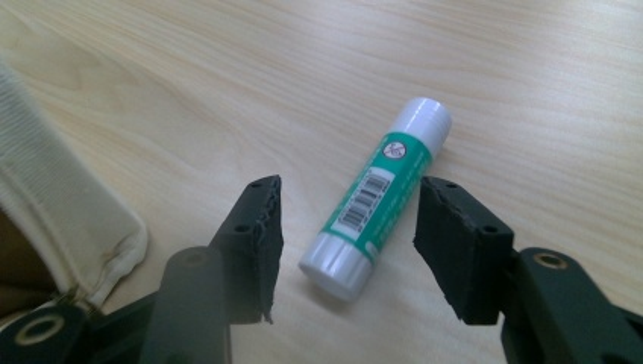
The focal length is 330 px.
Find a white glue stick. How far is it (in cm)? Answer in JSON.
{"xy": [376, 194], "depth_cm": 13.2}
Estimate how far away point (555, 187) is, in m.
0.16
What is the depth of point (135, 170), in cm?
17.6
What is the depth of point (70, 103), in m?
0.20
